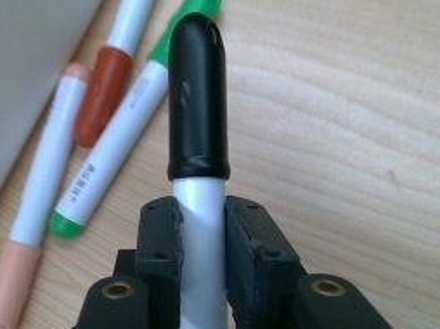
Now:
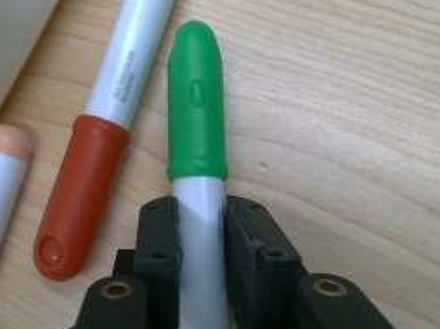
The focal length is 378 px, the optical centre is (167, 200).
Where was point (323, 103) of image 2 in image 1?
[281, 39]
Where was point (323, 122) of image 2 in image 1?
[281, 51]
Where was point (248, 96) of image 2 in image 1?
[232, 38]
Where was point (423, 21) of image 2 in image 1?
out of view
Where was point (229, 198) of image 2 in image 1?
on the gripper
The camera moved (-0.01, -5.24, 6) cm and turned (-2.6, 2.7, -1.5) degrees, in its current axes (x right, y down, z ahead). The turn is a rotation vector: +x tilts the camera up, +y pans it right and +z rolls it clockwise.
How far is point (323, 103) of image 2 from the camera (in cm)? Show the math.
Same point in image 1: (281, 39)
Lens distortion: small
Without the rotation = (281, 39) rotated by (2.6, -2.7, 1.5) degrees = (268, 24)
Shift in y = 24 - 103 = -79 px
Pixels from centre = 24 - 200 = -176 px
Depth = (focal length * move down - pixels from centre * move ahead) / shift = (378 * (-5.24) - (-176) * 6) / (-79) = (-1980.72 - (-1056)) / (-79) = -924.72 / (-79) = 11.7 cm
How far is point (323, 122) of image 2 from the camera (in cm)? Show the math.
Same point in image 1: (281, 51)
Lens distortion: small
Without the rotation = (281, 51) rotated by (2.6, -2.7, 1.5) degrees = (268, 36)
Shift in y = 36 - 122 = -86 px
Pixels from centre = 36 - 200 = -164 px
Depth = (focal length * move down - pixels from centre * move ahead) / shift = (378 * (-5.24) - (-164) * 6) / (-86) = (-1980.72 - (-984)) / (-86) = -996.72 / (-86) = 11.6 cm
